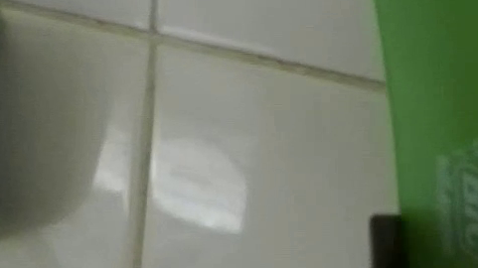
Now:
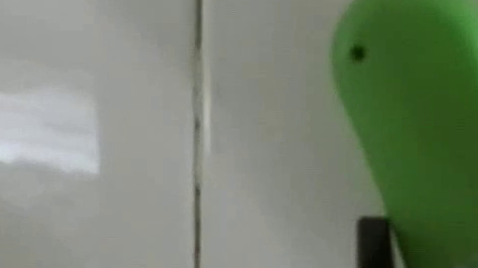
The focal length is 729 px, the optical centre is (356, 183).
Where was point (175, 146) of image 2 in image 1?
out of view
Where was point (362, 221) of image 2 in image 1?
on the gripper
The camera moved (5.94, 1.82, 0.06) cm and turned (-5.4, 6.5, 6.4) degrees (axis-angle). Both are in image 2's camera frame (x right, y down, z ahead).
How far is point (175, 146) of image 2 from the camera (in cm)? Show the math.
In image 1: out of view, so can't triangulate
Estimated depth ≈ 19.2 cm
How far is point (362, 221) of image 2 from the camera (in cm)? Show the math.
In image 1: it moves with the camera, so can't triangulate
Estimated depth ≈ 16.1 cm
